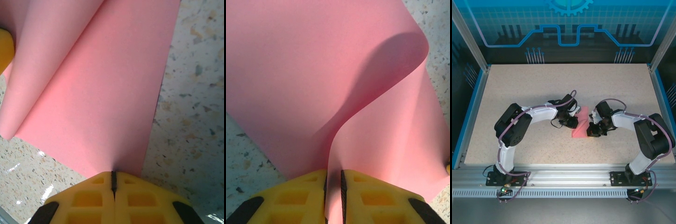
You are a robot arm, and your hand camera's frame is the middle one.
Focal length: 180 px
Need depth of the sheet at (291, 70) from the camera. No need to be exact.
8cm.

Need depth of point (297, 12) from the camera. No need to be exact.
8cm.

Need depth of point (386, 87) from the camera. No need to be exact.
10cm.

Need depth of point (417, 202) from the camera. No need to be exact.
6cm.

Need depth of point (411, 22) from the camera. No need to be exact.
10cm.

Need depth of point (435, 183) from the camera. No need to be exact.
13cm.

